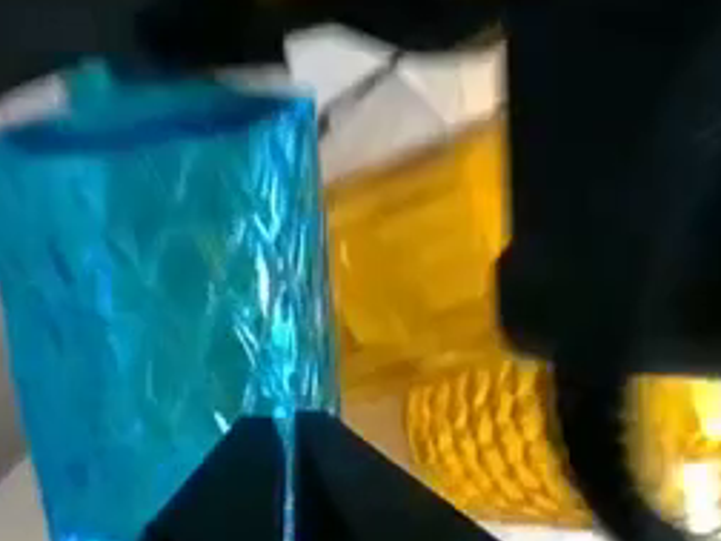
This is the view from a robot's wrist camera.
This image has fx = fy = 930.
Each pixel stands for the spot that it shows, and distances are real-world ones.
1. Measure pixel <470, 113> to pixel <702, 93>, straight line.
30.8 cm
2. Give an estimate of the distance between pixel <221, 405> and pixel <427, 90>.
26.7 cm
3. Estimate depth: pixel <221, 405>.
15.7 cm
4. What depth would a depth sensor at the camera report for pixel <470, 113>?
41.3 cm
